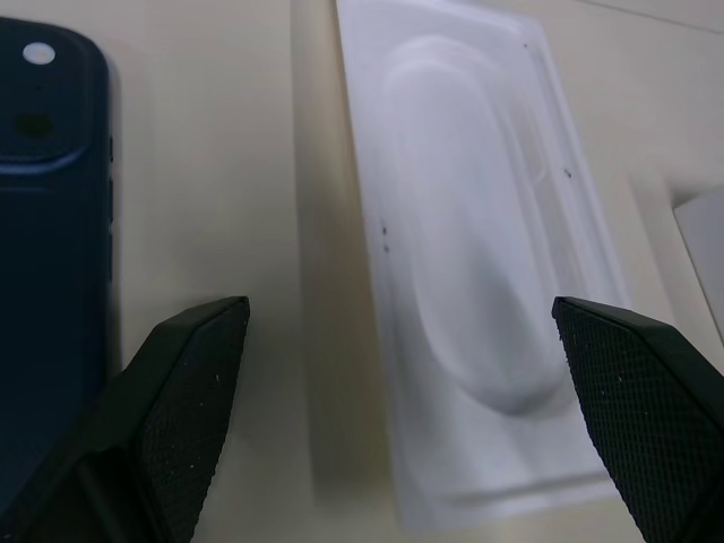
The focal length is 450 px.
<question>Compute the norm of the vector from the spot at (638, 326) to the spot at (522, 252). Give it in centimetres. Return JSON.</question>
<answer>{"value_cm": 6.3}</answer>
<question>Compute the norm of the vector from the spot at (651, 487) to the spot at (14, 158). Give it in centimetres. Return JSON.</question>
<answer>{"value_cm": 12.9}</answer>
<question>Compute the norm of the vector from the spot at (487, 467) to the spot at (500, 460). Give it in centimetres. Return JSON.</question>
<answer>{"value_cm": 0.4}</answer>
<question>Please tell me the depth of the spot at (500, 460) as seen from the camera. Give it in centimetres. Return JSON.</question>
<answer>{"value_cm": 10.3}</answer>
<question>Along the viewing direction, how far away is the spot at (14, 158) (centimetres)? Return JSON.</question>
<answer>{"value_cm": 8.8}</answer>
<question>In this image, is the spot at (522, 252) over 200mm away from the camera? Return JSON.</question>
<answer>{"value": false}</answer>
